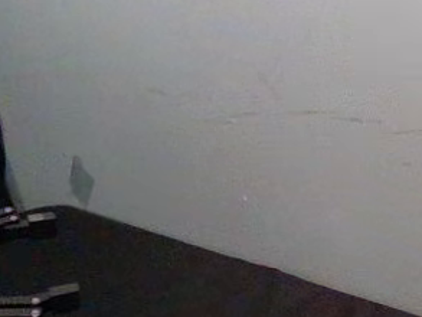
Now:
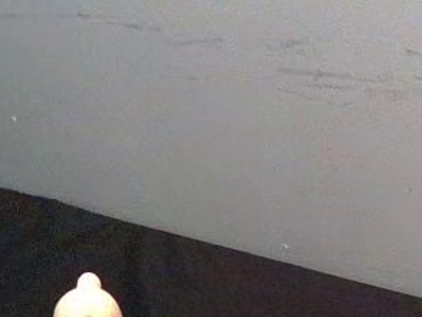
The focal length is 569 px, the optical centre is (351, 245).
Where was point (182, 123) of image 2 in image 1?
[394, 203]
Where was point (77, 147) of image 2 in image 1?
[296, 223]
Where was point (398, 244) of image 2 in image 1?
out of view
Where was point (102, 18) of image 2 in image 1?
[326, 113]
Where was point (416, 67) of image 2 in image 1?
out of view
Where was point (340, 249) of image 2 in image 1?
out of view
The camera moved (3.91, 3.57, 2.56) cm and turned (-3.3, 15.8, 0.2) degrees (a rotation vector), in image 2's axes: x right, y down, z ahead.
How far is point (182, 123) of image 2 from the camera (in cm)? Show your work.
Same point in image 1: (394, 203)
Lens distortion: small
Without the rotation = (394, 203) rotated by (3.3, -15.8, -0.2) degrees = (235, 169)
Shift in x = 235 − 182 = 53 px
Pixels from centre = 235 − 351 = -116 px
Depth = (focal length × move right − pixels from centre × move ahead) ÷ shift = (569 × 3.91 − (-116) × 2.56) ÷ 53 = (2224.79 − (-296.96)) ÷ 53 = 2521.75 ÷ 53 = 47.6 cm
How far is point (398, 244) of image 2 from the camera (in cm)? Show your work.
Same point in image 1: out of view, so can't triangulate
Depth by eye ≈ 44.8 cm
